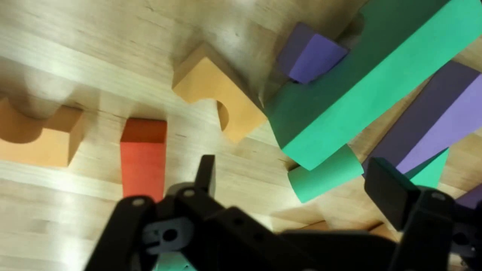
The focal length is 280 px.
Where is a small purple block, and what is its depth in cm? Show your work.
Location: (316, 56)
Opposite edges: (296, 82), (323, 36)
Size in the image = sqrt((323 - 296)**2 + (82 - 36)**2) = 53 px
True size ~ 3.8 cm
Depth = focal length * true size / size in the image = 280 * 3.8 / 53 = 20.1 cm
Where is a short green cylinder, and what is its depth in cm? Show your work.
Location: (325, 173)
Opposite edges: (292, 189), (356, 157)
Size in the image = sqrt((356 - 292)**2 + (189 - 157)**2) = 72 px
True size ~ 7.4 cm
Depth = focal length * true size / size in the image = 280 * 7.4 / 72 = 28.8 cm
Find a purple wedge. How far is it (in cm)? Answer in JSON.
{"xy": [433, 121], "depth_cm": 26.7}
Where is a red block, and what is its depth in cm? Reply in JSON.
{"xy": [142, 165], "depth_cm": 24.2}
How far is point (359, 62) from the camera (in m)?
0.185
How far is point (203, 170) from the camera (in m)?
0.136
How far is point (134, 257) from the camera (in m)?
0.083
